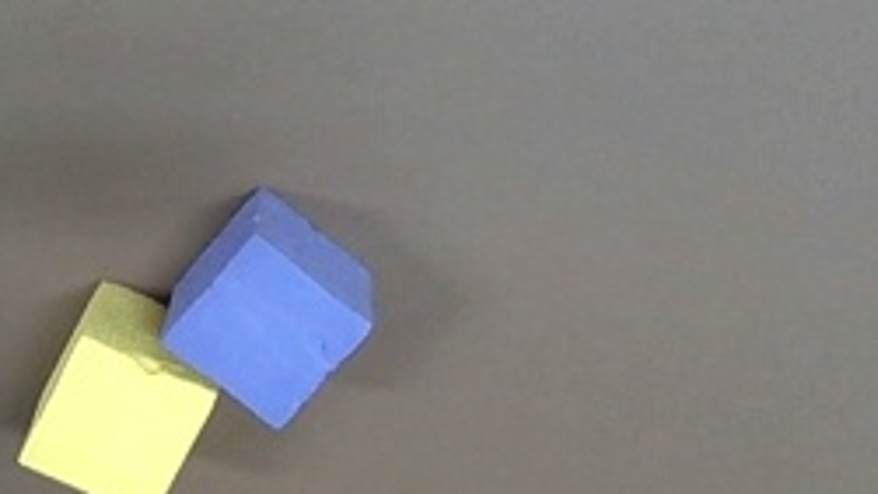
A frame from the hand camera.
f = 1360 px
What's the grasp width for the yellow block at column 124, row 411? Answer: 6.1 centimeters
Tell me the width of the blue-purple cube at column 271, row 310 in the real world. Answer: 6.6 centimeters
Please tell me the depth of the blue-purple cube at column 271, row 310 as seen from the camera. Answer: 51.3 centimeters
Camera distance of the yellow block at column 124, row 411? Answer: 52.7 centimeters
